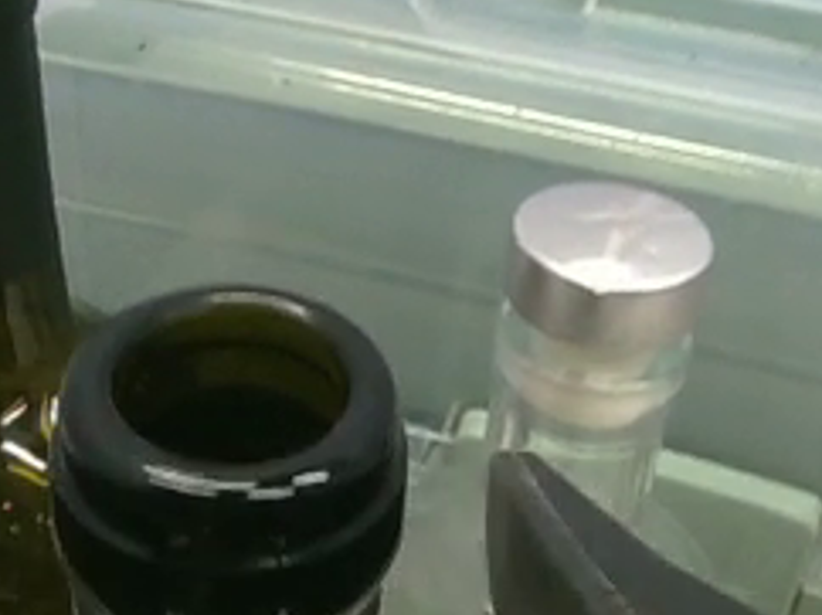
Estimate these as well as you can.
1. Sweeping the silver cap located at <613, 259> away from the black cap located at <290, 463> means moving it which way in the image, right or left?
Right.
2. After trading the spots of the silver cap located at <613, 259> and the black cap located at <290, 463>, which way would the silver cap located at <613, 259> have moved in the picture, left or right?
Left.
3. If a flash went off at the camera, which object would its light reach last, the silver cap located at <613, 259> or the black cap located at <290, 463>?
The silver cap.
